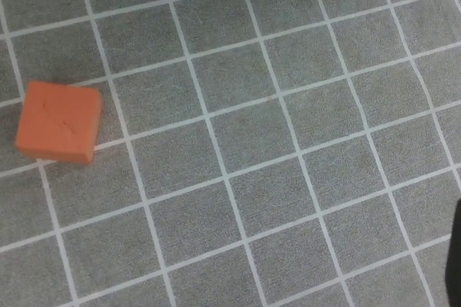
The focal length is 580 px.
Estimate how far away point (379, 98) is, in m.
0.38
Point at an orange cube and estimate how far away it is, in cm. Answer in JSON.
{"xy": [58, 120], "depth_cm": 30.3}
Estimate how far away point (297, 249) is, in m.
0.34
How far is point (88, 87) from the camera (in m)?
0.34
